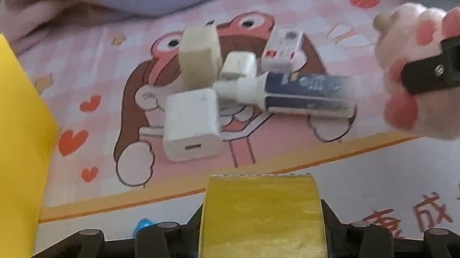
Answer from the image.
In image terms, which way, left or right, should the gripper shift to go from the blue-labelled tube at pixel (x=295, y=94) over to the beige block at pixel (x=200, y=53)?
left
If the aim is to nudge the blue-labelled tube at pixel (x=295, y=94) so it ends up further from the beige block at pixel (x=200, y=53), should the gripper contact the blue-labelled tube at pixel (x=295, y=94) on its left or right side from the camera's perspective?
left
